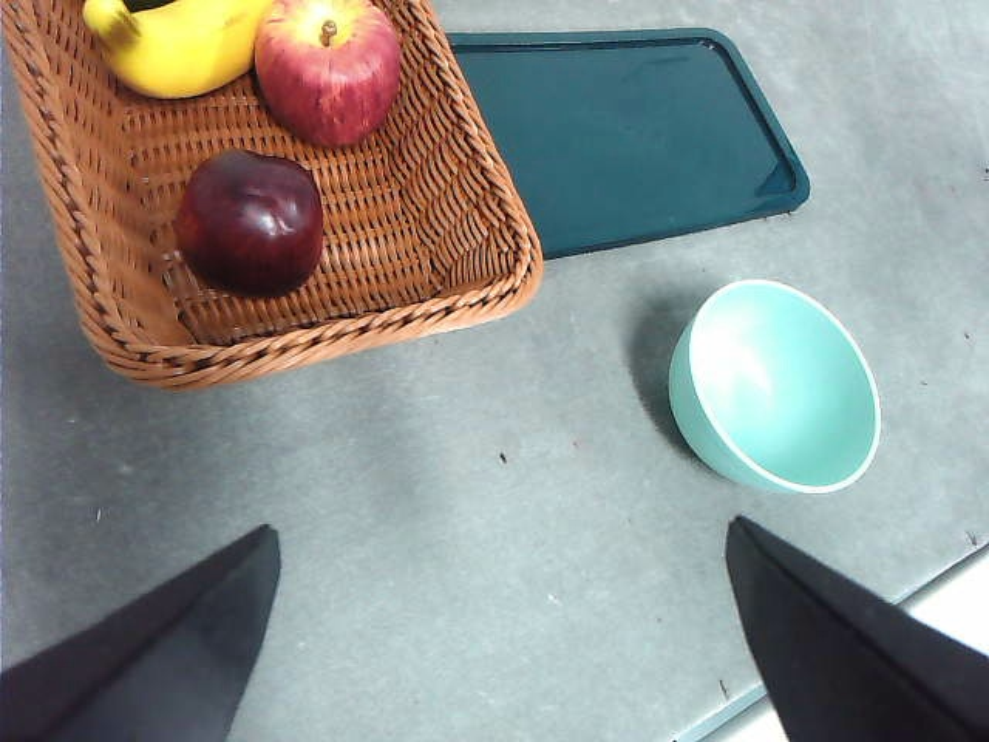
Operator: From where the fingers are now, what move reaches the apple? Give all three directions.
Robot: 8.3 cm left, then 8.9 cm up, then 24.9 cm forward
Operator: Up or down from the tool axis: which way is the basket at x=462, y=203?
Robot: up
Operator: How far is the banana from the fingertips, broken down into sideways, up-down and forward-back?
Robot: 14.8 cm left, then 9.7 cm up, then 24.2 cm forward
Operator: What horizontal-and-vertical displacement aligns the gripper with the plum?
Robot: 10.6 cm left, then 2.8 cm up
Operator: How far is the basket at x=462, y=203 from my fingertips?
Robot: roughly 26.7 cm
